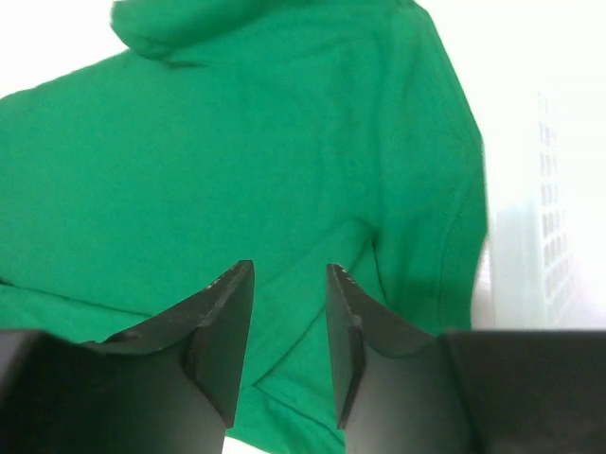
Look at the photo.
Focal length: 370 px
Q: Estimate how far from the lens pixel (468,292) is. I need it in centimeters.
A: About 21.9cm.
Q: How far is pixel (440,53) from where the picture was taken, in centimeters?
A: About 21.5cm.
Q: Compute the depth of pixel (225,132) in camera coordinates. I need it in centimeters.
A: About 29.5cm.
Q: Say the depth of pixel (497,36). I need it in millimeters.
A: About 199mm.
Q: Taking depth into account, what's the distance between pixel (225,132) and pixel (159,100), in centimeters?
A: About 8.2cm.
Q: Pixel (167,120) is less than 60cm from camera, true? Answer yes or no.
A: Yes.
